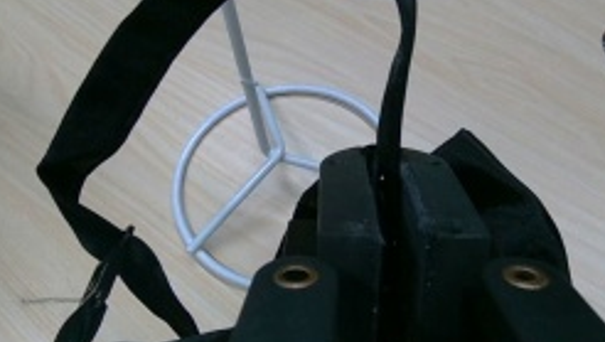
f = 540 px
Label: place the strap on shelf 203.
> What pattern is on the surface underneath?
light wood grain
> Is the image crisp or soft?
soft and slightly blurry
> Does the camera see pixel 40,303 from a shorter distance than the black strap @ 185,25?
no
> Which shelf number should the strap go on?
203
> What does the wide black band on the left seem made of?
fabric
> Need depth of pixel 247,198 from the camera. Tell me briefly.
Around 315 mm.
